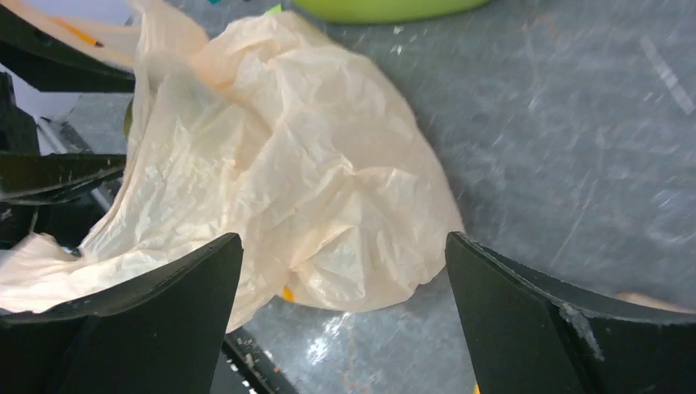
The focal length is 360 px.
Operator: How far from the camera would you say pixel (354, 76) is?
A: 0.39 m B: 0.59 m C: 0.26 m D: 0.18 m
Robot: C
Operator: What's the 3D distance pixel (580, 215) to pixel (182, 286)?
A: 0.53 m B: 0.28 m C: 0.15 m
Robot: B
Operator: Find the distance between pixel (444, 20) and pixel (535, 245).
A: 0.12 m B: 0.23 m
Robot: B
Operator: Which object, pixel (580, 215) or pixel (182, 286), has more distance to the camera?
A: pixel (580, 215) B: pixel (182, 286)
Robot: A
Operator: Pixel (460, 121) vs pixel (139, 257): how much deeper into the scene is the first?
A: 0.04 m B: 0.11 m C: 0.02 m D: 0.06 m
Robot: B
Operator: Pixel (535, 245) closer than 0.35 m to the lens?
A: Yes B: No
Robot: A
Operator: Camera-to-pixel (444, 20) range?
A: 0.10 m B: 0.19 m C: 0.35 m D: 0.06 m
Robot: C
